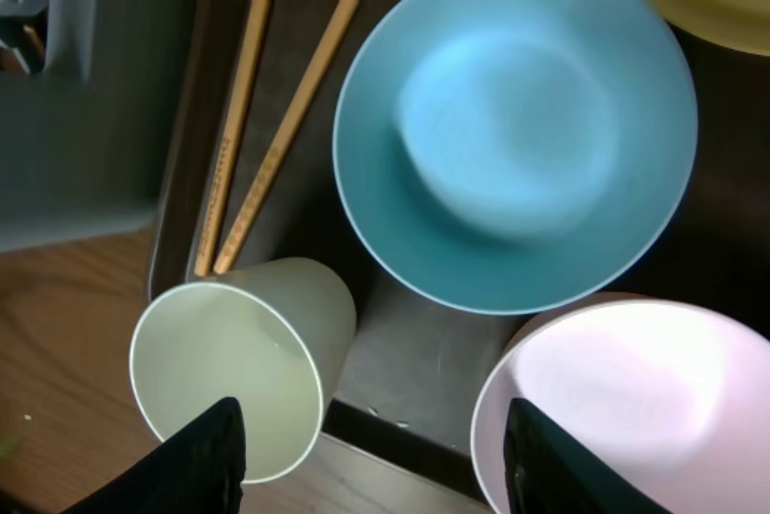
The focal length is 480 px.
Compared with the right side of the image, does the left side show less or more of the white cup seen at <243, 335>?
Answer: more
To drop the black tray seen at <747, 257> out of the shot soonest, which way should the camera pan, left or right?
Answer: left
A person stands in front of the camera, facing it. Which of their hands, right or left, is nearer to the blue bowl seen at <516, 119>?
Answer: left
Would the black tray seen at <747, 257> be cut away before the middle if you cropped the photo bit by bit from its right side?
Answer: yes
